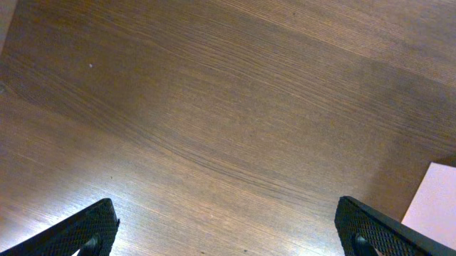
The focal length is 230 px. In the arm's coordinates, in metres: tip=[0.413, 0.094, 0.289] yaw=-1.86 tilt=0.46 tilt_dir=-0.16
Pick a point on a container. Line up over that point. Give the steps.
Container: at (433, 203)
Where the gripper would land: (239, 148)
Offset right in the picture ≈ 0.293 m
Offset up in the picture ≈ -0.074 m
Picture right, in the arm's axes = (cos(yaw), sin(yaw)) = (cos(-1.86), sin(-1.86)) = (-0.285, -0.958)
Picture up, in the arm's axes = (-sin(yaw), cos(yaw)) = (0.958, -0.285)
Move = offset right * picture right + offset up * picture up = 0.293 * (-0.285, -0.958) + (-0.074) * (0.958, -0.285) = (-0.154, -0.260) m
Goal = tip + move = (0.413, 0.094) + (-0.154, -0.260) = (0.259, -0.166) m
Length of the move = sqrt((-0.154)^2 + (-0.260)^2) = 0.302 m
Lined up before moving (within 0.02 m)? 0.302 >= 0.02, so no
